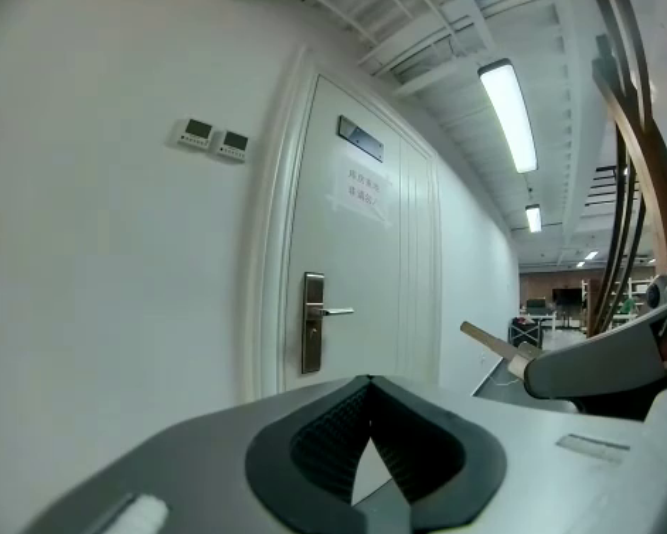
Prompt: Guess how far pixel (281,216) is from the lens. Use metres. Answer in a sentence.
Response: I'd estimate 0.634 m.

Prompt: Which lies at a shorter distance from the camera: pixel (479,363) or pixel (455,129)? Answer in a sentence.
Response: It's pixel (455,129).

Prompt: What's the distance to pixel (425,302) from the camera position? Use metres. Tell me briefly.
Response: Somewhere near 1.096 m.

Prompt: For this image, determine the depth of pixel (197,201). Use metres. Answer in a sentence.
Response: I'd estimate 0.503 m.

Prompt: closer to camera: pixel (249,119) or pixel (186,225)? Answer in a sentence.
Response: Pixel (186,225) is closest.

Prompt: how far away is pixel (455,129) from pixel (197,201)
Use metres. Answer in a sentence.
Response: It comes to 1.985 m.

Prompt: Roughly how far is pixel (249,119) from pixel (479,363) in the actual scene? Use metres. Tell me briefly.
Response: Somewhere around 2.530 m.

